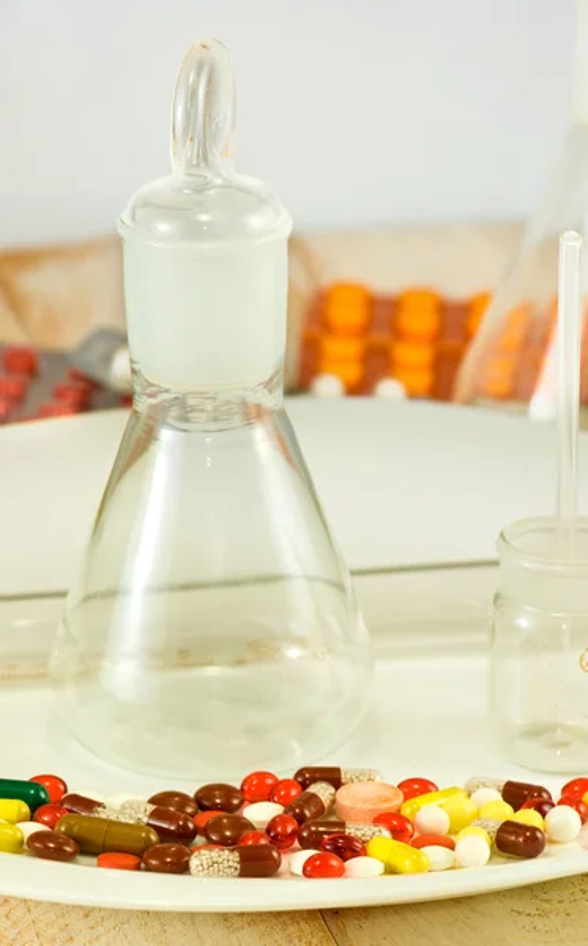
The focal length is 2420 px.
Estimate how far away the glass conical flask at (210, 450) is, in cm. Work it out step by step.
Opposite edges: (210, 41), (210, 781)
Physical size ≈ 16.7 cm
Apparent size = 781 − 41 = 740 px
Depth = focal length × physical size / apparent size = 2420 × 16.7 / 740 = 54.6 cm
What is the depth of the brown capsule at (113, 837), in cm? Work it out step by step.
Opposite edges: (55, 825), (157, 843)
Physical size ≈ 2.1 cm
Apparent size = √((157 − 55)² + (843 − 825)²) = 104 px
Depth = focal length × physical size / apparent size = 2420 × 2.1 / 104 = 48.9 cm
